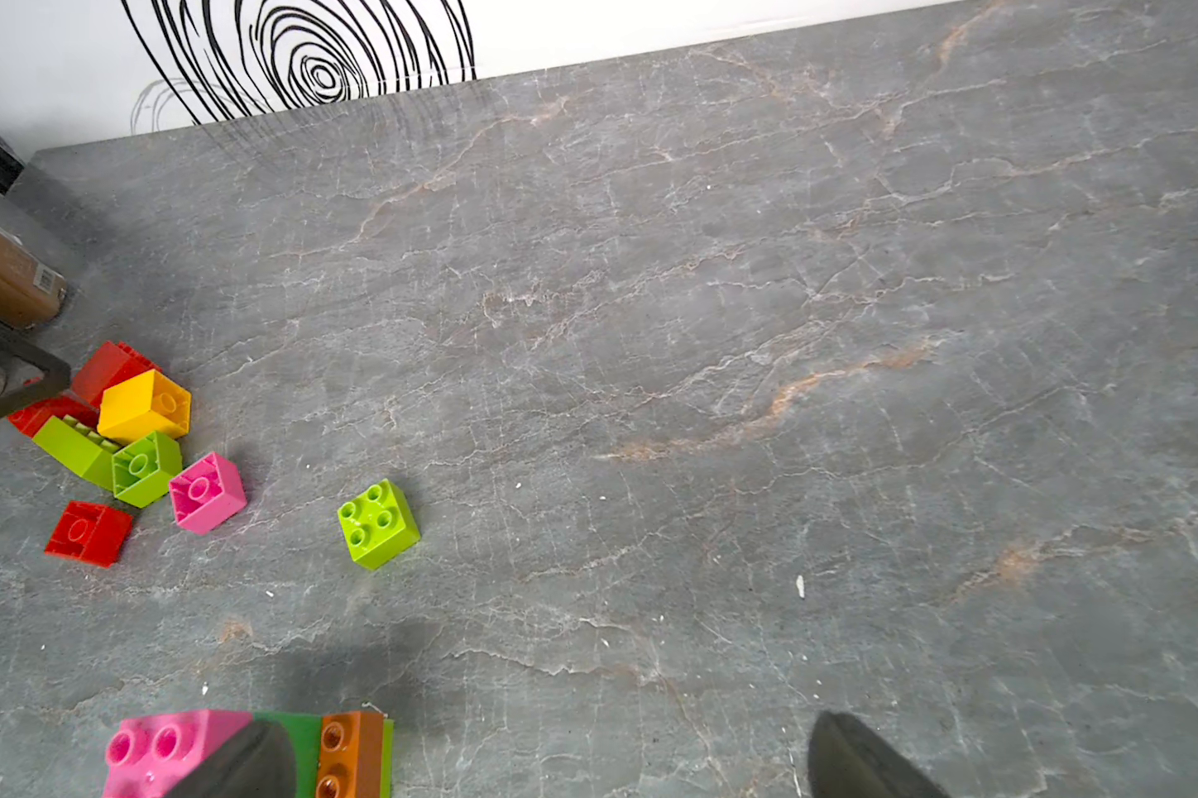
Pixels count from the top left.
### Suppose the picture is drawn on a screen starting at its bottom row. Which shows up first, the orange brick at (353,731) or the green brick at (376,518)?
[a] the orange brick
[b] the green brick
[a]

### Were both items moved onto the same ray from the camera without changing their distances, which would be the occluder, the orange brick at (353,731) or the pink brick at (204,489)?
[a] the orange brick
[b] the pink brick
[a]

